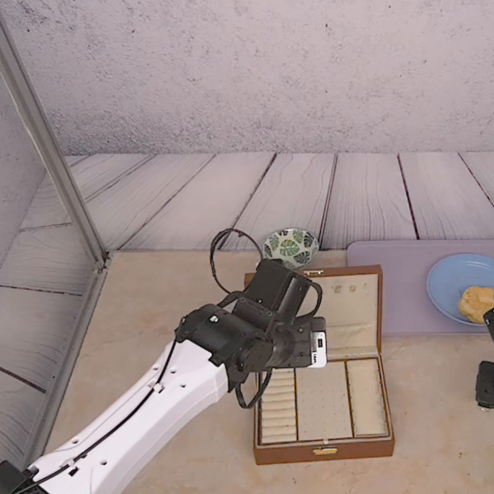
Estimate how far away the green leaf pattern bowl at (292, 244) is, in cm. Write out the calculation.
Edge pixels: (267, 234), (316, 253)
Physical size ≈ 11.7 cm
Apparent size = √((316 − 267)² + (253 − 234)²) = 53 px
Focal length ≈ 540 px
Depth = focal length × physical size / apparent size = 540 × 11.7 / 53 = 119.2 cm
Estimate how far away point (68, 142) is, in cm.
105.6
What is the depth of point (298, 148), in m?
1.07
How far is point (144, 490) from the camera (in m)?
0.89
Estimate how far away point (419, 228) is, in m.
1.23
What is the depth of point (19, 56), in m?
0.93
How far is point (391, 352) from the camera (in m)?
1.06
